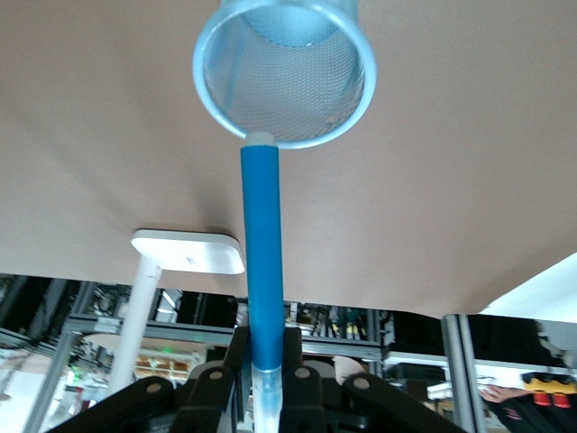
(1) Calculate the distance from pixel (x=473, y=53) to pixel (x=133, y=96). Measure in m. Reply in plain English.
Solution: Straight line: 0.271 metres.
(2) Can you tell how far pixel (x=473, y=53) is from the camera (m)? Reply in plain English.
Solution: Depth: 0.241 metres.
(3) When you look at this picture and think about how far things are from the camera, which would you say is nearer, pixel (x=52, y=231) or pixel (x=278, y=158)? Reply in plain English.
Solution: That's pixel (x=278, y=158).
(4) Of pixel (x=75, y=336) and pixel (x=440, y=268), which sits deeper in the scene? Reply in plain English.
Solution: Pixel (x=75, y=336).
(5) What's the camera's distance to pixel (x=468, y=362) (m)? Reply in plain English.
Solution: The camera is 0.682 metres from pixel (x=468, y=362).
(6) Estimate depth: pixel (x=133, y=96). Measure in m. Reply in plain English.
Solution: The camera is 0.302 metres from pixel (x=133, y=96).
